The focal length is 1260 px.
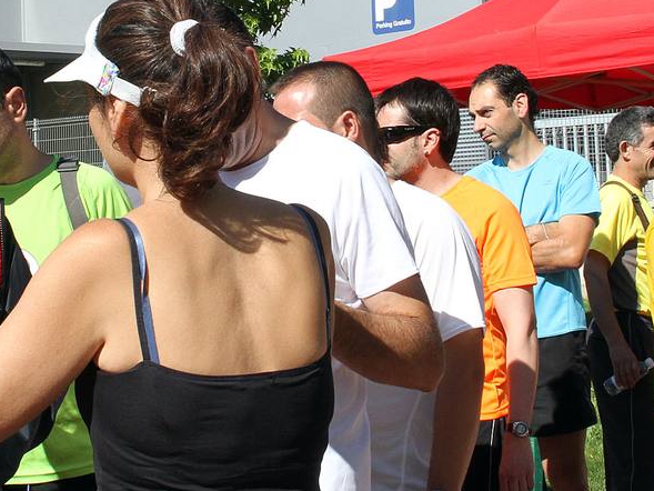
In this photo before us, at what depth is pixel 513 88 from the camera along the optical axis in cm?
550

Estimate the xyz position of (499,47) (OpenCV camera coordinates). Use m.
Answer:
(1.14, -1.31, 8.31)

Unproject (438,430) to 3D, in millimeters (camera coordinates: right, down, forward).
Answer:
(266, 444, 3059)

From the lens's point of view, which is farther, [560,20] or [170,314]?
[560,20]

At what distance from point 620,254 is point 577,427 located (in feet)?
3.67

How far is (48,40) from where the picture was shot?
31.0m

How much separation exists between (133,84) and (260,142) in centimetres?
68

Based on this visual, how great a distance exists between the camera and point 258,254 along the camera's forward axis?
1.98 metres

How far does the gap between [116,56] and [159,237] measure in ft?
1.05

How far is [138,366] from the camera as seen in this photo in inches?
73.1

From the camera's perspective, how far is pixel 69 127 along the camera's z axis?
16752 mm

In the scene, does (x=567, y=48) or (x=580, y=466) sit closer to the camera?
(x=580, y=466)

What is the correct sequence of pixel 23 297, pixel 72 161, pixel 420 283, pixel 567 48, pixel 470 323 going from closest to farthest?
pixel 23 297 < pixel 420 283 < pixel 470 323 < pixel 72 161 < pixel 567 48

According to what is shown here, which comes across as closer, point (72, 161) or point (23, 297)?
point (23, 297)

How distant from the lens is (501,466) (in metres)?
3.94

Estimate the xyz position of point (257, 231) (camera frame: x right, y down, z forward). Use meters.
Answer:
(-0.11, -0.02, 1.99)

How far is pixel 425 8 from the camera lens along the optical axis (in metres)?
23.2

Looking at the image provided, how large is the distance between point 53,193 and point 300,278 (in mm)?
2022

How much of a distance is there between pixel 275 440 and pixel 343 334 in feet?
1.27

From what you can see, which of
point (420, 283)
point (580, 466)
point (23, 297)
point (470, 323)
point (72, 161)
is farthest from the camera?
point (580, 466)

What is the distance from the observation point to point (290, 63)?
18.4 m

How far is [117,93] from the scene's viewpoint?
1946 millimetres

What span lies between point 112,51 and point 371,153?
1.47m
